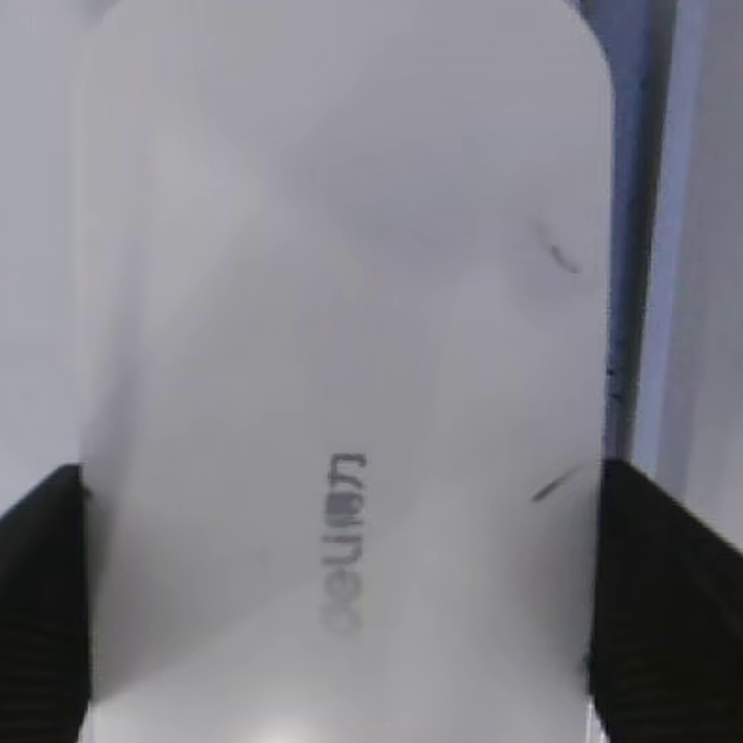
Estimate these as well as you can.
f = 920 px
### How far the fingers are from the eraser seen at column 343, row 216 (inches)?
Distance is 1.7 inches.

